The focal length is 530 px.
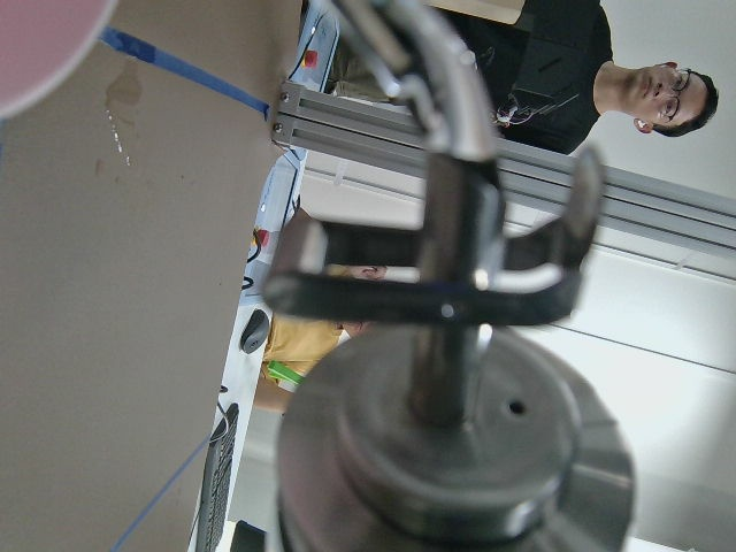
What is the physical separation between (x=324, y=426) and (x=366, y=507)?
0.086 ft

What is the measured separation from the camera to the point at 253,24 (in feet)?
1.513

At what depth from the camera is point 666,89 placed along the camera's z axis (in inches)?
58.94

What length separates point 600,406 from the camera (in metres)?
0.155

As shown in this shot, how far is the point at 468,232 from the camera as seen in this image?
118 millimetres

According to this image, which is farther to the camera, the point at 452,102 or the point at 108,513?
the point at 108,513

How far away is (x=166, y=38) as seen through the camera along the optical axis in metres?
0.328

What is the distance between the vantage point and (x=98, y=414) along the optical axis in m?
0.371

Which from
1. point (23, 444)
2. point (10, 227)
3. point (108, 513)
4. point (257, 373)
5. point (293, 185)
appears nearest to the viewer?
point (10, 227)

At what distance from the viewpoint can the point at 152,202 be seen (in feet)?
1.202

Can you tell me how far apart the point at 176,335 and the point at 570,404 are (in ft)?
1.322

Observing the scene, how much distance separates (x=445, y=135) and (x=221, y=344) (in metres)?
0.554

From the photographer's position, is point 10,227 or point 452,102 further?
point 10,227

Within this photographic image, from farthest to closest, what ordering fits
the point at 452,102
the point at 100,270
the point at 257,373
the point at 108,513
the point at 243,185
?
the point at 257,373, the point at 243,185, the point at 108,513, the point at 100,270, the point at 452,102

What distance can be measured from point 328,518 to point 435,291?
63 mm

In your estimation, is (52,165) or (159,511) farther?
(159,511)

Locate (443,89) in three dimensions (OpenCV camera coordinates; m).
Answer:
(0.017, -0.043, 0.122)

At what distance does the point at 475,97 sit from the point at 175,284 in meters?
0.376

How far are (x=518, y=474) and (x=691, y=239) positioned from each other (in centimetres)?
54.5

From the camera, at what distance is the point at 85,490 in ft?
1.252

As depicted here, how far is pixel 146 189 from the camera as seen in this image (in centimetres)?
35.4

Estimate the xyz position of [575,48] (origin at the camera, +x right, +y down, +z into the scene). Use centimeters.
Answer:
(46.0, -50.4, 118.6)

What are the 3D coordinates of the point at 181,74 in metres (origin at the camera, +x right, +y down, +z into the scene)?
(-0.127, -0.135, 0.357)
